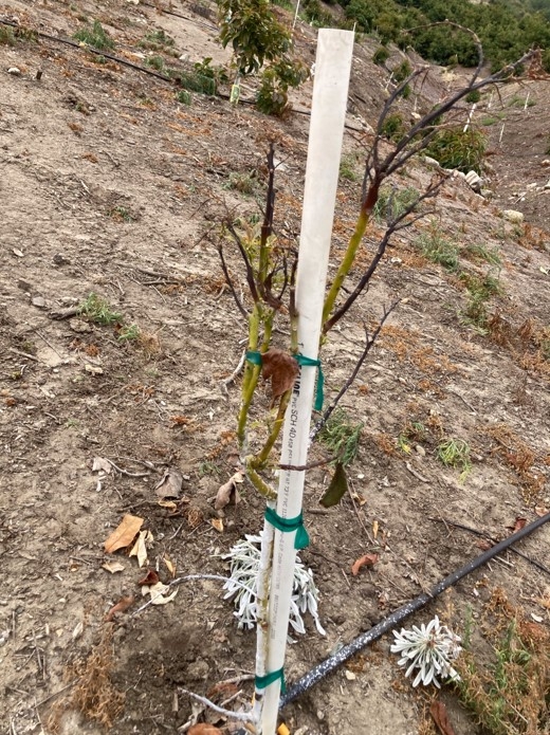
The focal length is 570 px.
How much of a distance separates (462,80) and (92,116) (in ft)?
53.1

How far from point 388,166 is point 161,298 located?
2.70 meters

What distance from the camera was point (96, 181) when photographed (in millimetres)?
4414

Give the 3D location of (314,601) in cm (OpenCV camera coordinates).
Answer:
(15, 86, 209)

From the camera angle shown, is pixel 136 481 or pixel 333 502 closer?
pixel 333 502

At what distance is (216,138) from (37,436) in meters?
4.59

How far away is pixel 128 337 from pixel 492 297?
354cm

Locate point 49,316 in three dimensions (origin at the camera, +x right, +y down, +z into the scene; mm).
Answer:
(-1203, -270, 3029)

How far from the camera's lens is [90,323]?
3100 mm

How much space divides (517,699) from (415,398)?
1822 millimetres

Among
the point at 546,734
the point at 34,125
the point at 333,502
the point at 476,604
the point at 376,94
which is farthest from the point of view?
the point at 376,94

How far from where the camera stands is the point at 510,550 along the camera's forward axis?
265 cm

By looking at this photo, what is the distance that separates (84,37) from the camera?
691 centimetres

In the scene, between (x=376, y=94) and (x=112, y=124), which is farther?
(x=376, y=94)

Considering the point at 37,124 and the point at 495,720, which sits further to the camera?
the point at 37,124

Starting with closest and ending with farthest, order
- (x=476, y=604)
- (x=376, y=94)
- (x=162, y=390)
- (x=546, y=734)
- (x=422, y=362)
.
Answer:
(x=546, y=734) → (x=476, y=604) → (x=162, y=390) → (x=422, y=362) → (x=376, y=94)

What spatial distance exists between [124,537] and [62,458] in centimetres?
47

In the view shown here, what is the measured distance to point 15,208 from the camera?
3748 mm

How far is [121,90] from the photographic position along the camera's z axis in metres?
6.23

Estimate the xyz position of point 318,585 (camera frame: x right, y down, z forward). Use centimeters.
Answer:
(17, 85, 222)

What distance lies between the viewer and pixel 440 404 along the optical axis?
11.6 ft

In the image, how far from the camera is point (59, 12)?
7.69m

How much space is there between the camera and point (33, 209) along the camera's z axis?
3.80 meters
